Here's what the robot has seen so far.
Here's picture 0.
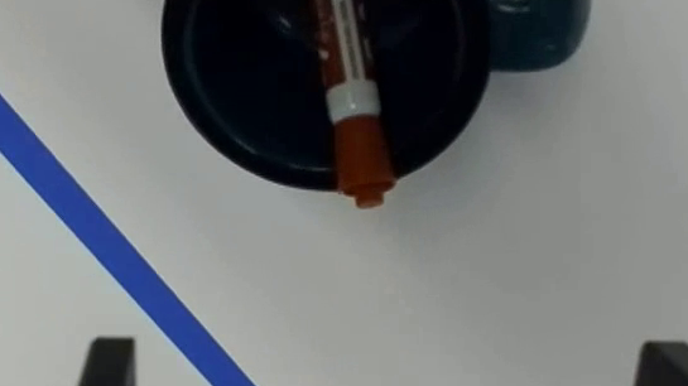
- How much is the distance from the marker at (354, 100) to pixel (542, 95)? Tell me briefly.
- That's roughly 12.1 centimeters.
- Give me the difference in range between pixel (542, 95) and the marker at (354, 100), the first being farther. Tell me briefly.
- My estimate is 9.4 centimeters.
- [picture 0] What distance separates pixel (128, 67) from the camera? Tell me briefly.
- Somewhere near 40.0 centimeters.
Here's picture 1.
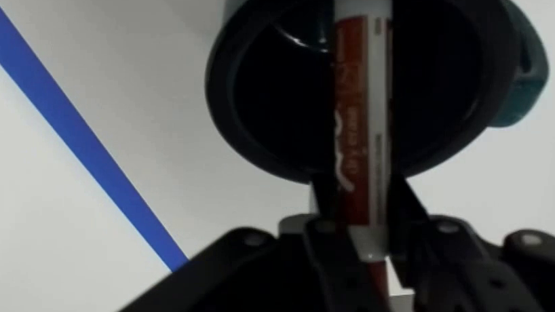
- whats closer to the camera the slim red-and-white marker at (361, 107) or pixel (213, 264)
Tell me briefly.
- Pixel (213, 264), by the look of it.
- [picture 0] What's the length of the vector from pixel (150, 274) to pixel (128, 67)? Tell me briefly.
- ~12.0 centimeters
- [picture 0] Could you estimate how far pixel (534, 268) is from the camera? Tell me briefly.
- Approximately 44.6 centimeters.
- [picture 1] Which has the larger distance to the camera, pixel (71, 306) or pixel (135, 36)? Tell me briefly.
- Pixel (71, 306) is deeper.
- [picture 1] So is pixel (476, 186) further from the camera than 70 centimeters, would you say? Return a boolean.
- false
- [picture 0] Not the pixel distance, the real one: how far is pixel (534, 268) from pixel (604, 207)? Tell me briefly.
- Roughly 4.3 centimeters.
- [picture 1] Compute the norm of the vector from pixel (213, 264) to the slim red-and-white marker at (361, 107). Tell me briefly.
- It's about 7.0 centimeters.
